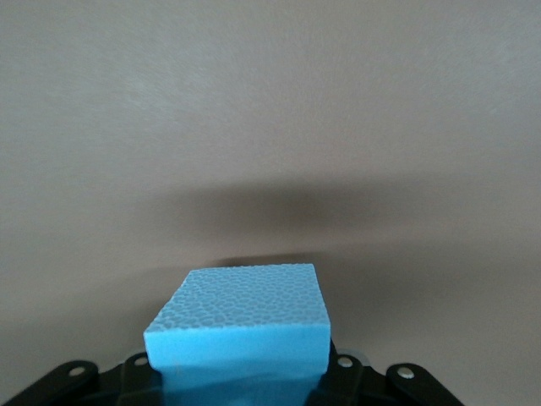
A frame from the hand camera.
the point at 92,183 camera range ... 0.171 metres
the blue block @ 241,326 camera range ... 0.104 metres
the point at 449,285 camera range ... 0.207 metres
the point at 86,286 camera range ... 0.181 metres
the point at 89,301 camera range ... 0.182 metres
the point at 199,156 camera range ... 0.174 metres
